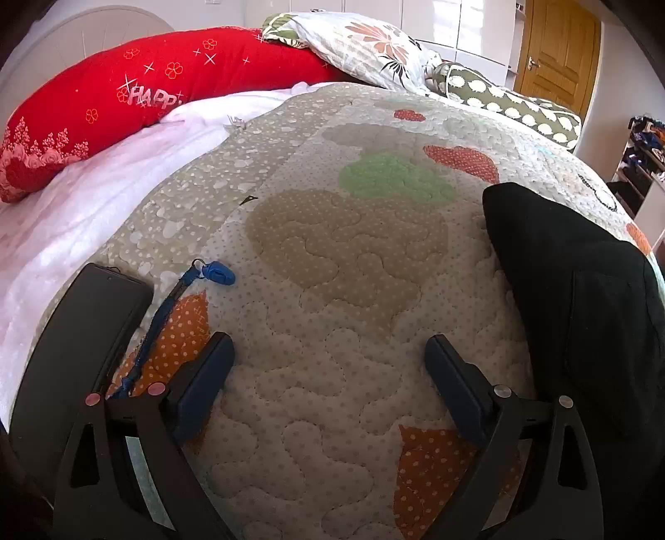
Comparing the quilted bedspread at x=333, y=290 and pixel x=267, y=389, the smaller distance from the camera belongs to pixel x=267, y=389.
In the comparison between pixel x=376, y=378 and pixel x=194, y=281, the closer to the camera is pixel x=376, y=378.
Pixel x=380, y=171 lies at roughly 20 cm from the camera.
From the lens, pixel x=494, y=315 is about 11 cm away.
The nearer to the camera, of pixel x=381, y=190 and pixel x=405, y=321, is pixel x=405, y=321.
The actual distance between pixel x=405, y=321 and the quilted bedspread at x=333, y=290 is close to 4 cm.
